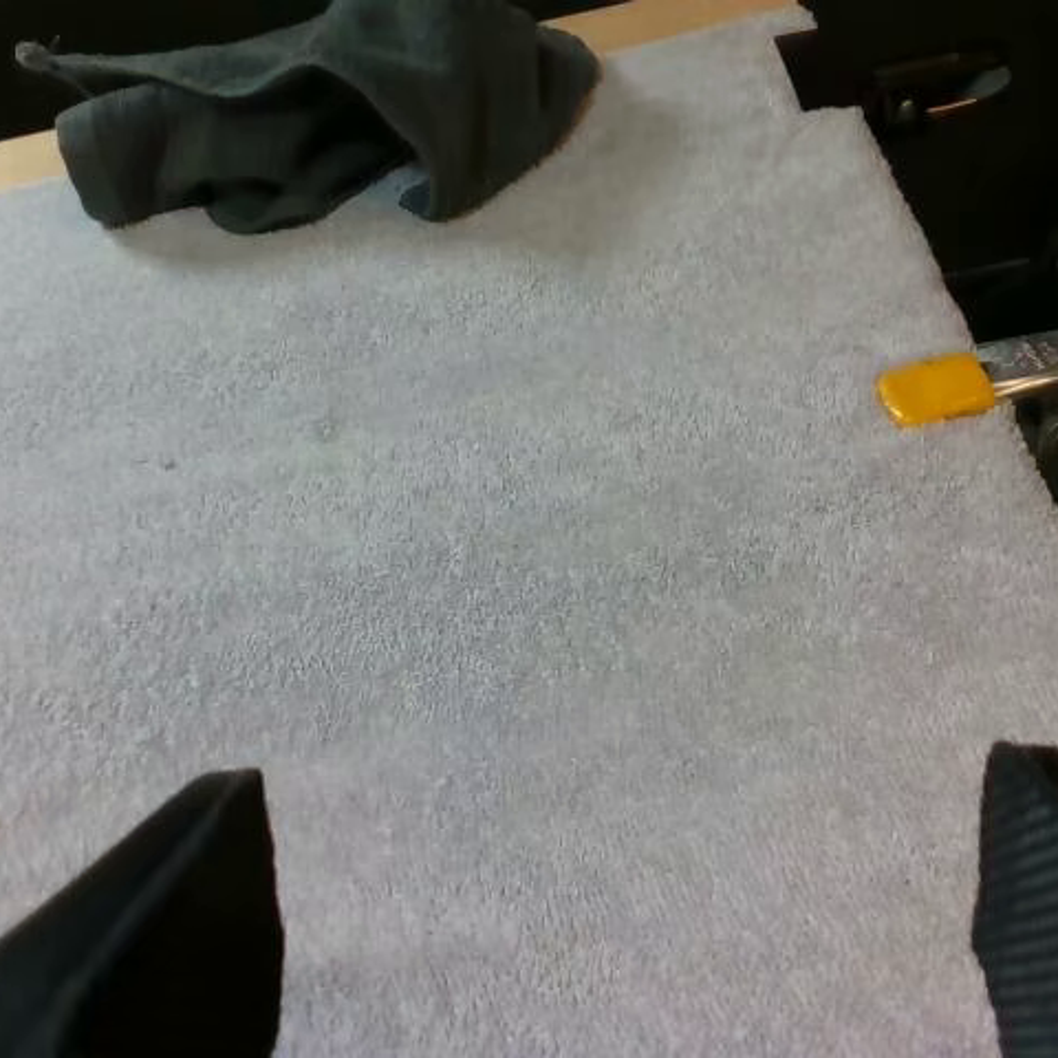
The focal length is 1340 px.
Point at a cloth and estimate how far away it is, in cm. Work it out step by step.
Location: (263, 131)
Edges: (59, 133), (586, 96)
Size in the image = √((586 - 59)² + (133 - 96)²) = 528 px
True size ≈ 23.7 cm
Depth = focal length × true size / size in the image = 1340 × 23.7 / 528 = 60.1 cm
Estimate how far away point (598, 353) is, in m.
0.52
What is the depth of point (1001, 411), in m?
0.47
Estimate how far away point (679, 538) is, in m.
0.45
